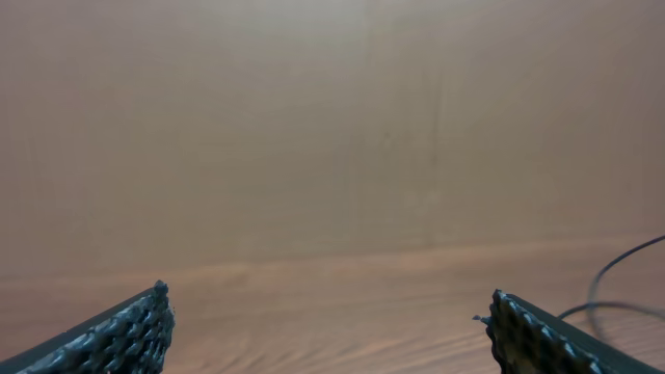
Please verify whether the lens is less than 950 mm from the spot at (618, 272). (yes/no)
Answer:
Yes
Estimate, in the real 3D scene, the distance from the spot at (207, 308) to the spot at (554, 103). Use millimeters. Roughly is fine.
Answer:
Approx. 734 mm
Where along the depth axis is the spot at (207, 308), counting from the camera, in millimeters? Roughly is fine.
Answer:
Approx. 497 mm
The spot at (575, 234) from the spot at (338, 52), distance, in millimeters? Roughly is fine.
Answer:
Approx. 642 mm
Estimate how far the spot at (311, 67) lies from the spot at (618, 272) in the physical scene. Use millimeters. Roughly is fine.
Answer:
Approx. 639 mm
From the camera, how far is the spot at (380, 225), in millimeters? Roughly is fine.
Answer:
Approx. 669 mm
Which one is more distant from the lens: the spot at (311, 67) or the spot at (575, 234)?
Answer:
The spot at (575, 234)
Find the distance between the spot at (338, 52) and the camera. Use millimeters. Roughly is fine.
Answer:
Approx. 583 mm
